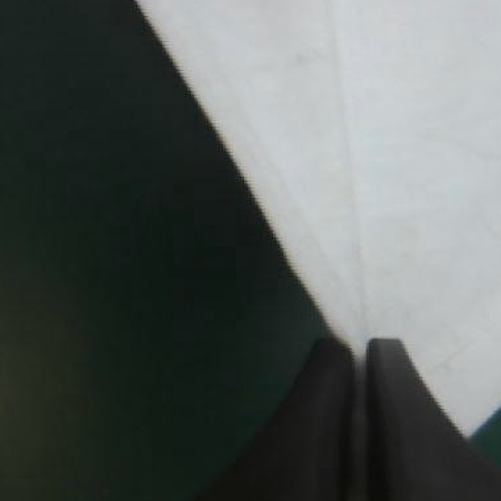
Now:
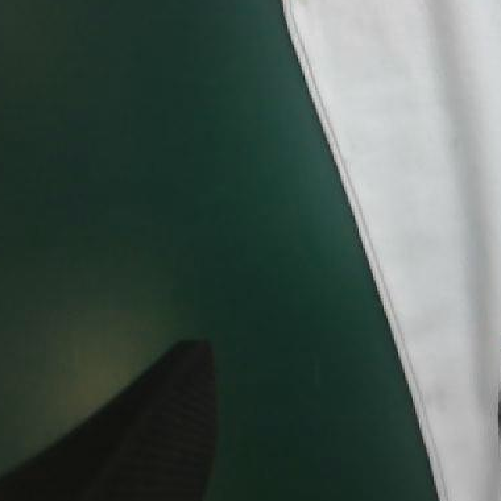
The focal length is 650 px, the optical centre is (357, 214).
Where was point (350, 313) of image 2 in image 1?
out of view
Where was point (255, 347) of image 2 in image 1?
out of view
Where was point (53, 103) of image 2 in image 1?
out of view
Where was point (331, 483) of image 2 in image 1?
out of view
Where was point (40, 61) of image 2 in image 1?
out of view
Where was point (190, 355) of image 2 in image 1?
on the gripper
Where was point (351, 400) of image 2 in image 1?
out of view
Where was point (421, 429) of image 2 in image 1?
out of view
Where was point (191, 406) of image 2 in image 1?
on the gripper
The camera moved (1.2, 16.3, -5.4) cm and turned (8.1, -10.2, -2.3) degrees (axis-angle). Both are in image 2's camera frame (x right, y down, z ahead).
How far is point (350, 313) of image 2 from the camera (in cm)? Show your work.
Same point in image 1: out of view, so can't triangulate
Depth ≈ 28.0 cm
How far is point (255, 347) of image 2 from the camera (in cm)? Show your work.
Same point in image 1: out of view, so can't triangulate
Depth ≈ 27.9 cm
